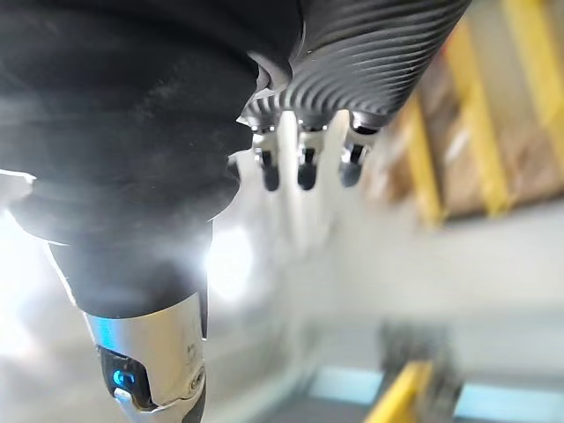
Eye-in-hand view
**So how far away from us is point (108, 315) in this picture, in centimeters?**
About 8.1 cm.

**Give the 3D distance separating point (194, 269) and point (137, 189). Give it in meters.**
Just about 0.028 m.

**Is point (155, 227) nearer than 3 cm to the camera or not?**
No.

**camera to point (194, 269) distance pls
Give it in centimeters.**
I'd estimate 7.9 cm.

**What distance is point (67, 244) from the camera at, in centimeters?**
Close to 6.0 cm.

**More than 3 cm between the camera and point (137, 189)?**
Yes.

